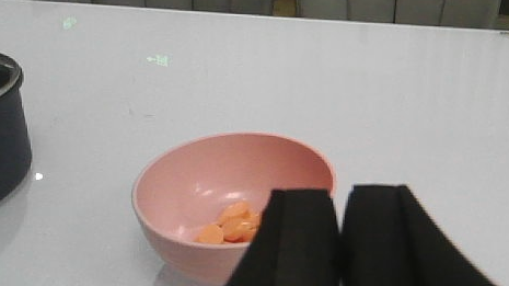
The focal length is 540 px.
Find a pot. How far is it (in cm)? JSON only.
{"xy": [6, 148], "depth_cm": 42.5}
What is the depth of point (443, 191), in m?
0.470
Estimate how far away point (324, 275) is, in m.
0.087
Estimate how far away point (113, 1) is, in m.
1.366
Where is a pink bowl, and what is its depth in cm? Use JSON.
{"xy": [181, 192], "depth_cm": 40.1}
